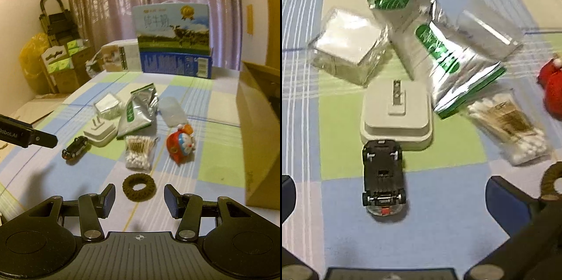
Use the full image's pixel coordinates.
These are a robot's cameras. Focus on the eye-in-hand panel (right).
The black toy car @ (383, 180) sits ten inches from the camera.
